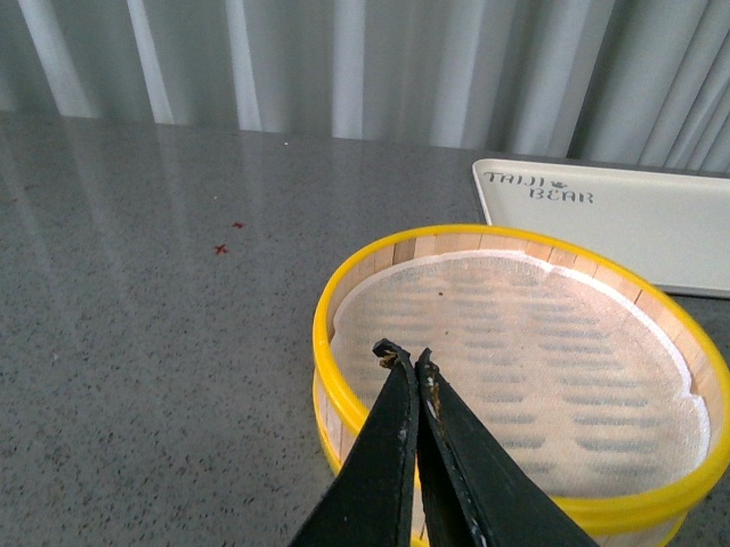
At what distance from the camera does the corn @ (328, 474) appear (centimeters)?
not in view

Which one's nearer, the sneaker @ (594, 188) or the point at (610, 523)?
sneaker not found

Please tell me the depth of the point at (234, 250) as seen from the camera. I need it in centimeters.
42.4

